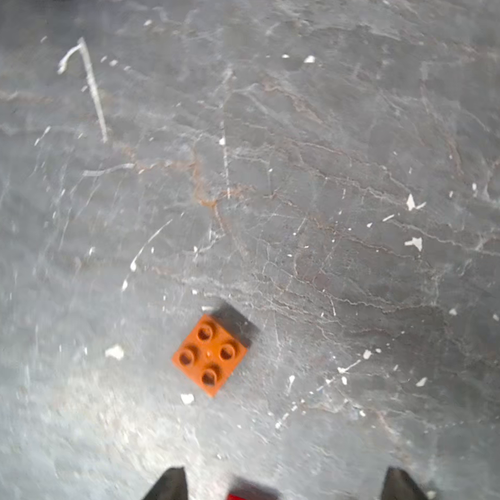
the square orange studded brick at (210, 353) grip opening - 31 millimeters.
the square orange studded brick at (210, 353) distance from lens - 201 millimeters.
